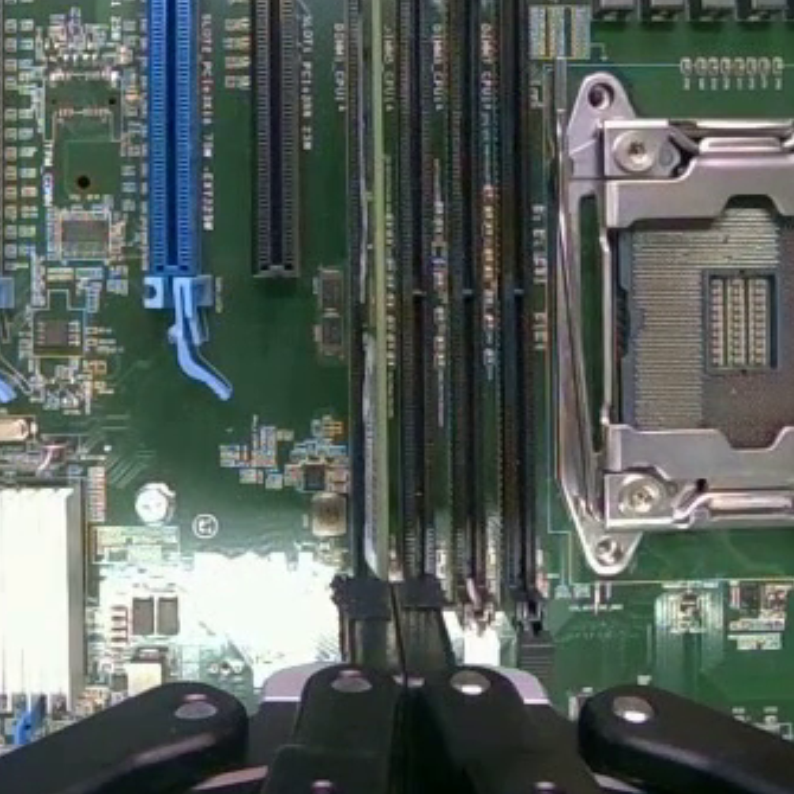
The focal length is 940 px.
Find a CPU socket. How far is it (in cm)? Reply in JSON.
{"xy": [745, 351], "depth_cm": 19.4}
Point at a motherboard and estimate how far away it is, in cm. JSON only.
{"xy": [240, 145], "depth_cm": 19.4}
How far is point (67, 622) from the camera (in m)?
0.182
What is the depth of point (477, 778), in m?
0.081
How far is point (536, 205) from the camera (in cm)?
19.5
